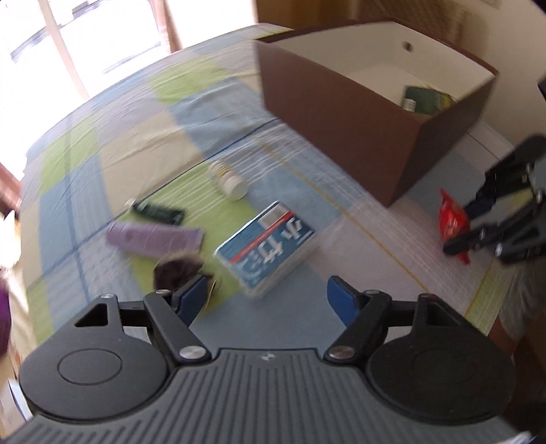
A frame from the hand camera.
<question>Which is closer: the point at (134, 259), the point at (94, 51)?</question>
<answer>the point at (134, 259)</answer>
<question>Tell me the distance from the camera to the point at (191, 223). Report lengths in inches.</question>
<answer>10.8 inches</answer>
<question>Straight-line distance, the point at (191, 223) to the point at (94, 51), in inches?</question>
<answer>123.1 inches</answer>
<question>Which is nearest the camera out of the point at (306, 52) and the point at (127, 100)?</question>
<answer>the point at (306, 52)</answer>
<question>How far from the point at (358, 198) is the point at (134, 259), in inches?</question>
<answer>10.2 inches</answer>
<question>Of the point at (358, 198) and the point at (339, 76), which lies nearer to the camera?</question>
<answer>the point at (339, 76)</answer>
